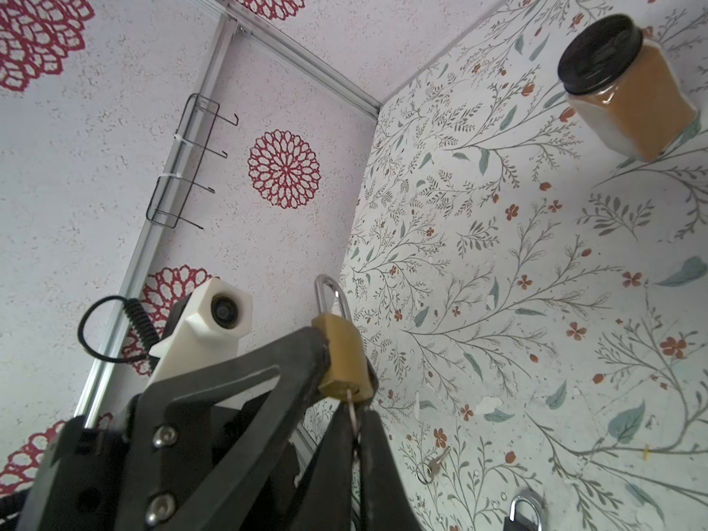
How far away from the viewer does pixel column 270, row 452 sit?
=> about 89 millimetres
How far does the loose key near column 432, row 465 lie from the point of view of this shot?
=> about 334 millimetres
How far back from pixel column 666, row 321 is pixel column 62, row 217 along the optical axis?
=> about 298 millimetres
Based on this photo, what's the distance between pixel column 101, row 432 and the loose key near column 432, row 465?
=> about 323 millimetres
What's the depth of pixel column 619, row 135 in this frame?
=> about 221 millimetres
Camera-to-pixel column 126, row 459 range?
=> about 105 millimetres
Report the depth difference of pixel column 426, row 420 with respect to pixel column 101, row 432.
=> about 244 millimetres
